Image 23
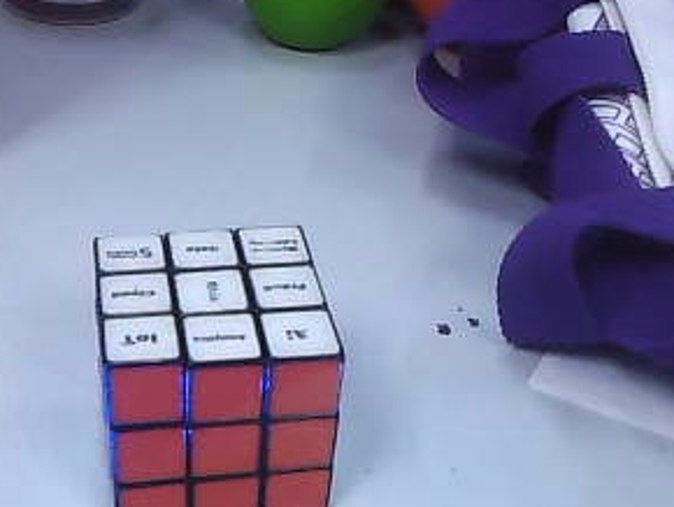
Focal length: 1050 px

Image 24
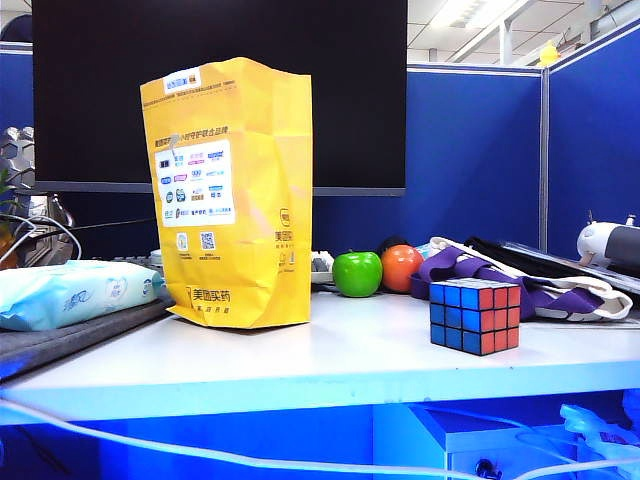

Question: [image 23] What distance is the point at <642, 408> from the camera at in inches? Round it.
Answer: 13

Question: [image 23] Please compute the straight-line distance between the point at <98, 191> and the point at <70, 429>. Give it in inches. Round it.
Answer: 5

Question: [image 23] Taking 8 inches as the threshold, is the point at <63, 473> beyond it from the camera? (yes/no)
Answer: Yes

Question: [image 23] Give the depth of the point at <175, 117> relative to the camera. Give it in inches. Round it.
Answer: 19

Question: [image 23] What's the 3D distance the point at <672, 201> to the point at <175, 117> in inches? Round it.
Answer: 9

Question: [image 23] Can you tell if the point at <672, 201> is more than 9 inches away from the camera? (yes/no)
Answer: Yes

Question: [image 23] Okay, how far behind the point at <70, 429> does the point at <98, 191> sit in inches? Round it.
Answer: 4

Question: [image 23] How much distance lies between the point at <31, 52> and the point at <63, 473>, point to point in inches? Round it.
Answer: 11

